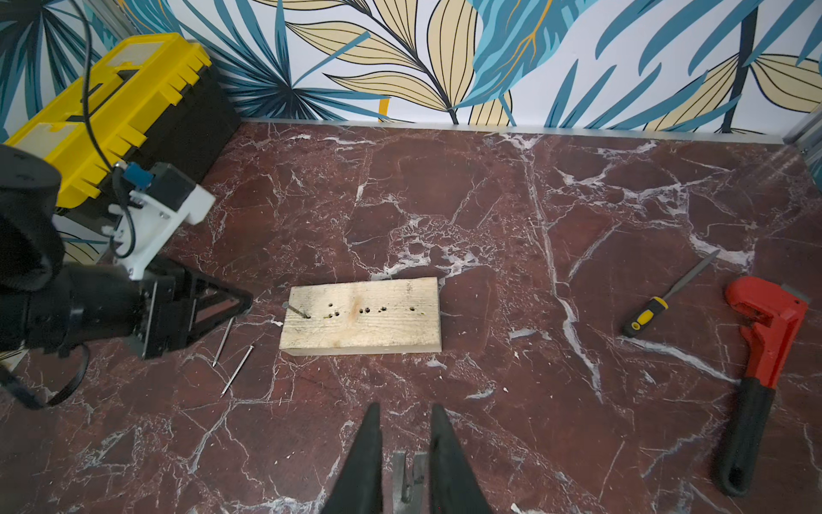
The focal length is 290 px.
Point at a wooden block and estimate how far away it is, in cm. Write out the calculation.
Pixel: (381, 316)
Edge pixels: (285, 321), (439, 314)
Apparent size = sqrt((439 - 285)^2 + (321 - 314)^2) = 154 px
Real size ≈ 20.0 cm
Distance = focal length * real size / apparent size = 290 * 20.0 / 154 = 37.7 cm
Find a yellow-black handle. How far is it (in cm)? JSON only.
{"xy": [635, 325], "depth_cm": 33.3}
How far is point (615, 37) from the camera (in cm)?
41.2
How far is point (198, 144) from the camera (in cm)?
57.3
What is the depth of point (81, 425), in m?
0.40
